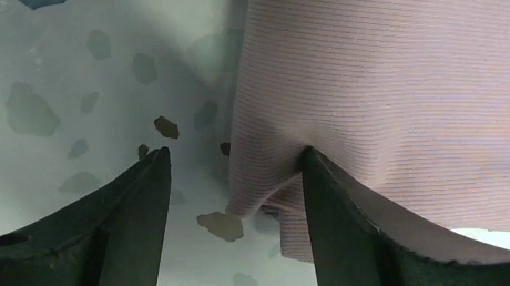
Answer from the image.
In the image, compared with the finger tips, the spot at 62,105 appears higher.
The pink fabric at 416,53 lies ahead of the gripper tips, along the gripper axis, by 25 millimeters.
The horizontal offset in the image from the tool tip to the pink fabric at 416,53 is 60 millimeters right.
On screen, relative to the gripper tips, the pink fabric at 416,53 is higher.
